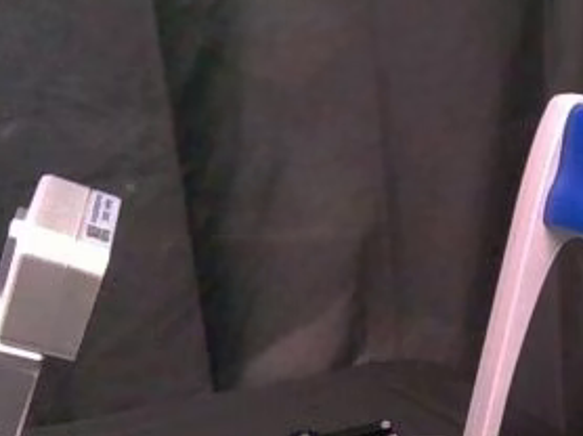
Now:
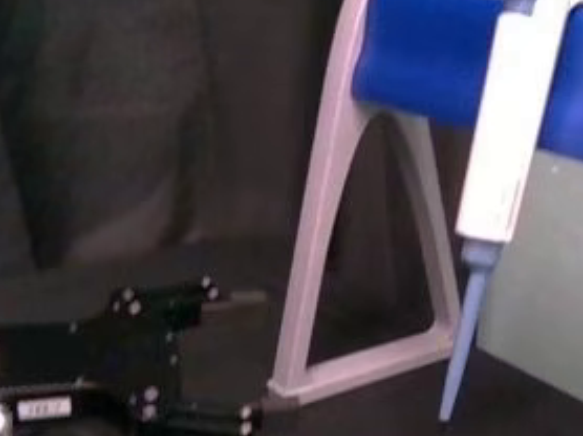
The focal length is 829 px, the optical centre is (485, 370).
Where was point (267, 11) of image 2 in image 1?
[448, 138]
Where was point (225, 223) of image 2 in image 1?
[396, 346]
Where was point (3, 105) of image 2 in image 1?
[196, 234]
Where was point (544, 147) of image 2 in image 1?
out of view
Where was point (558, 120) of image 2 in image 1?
out of view
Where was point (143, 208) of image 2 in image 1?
[318, 331]
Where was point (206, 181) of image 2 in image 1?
[380, 304]
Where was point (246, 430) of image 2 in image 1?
out of view
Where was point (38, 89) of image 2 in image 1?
[229, 217]
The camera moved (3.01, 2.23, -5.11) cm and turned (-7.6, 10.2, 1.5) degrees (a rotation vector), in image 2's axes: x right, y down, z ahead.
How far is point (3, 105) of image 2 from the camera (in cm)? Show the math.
In image 1: (196, 234)
Lens distortion: too large to triangulate
Estimated depth ≈ 67.5 cm
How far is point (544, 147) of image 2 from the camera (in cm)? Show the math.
In image 1: out of view, so can't triangulate
Estimated depth ≈ 40.1 cm
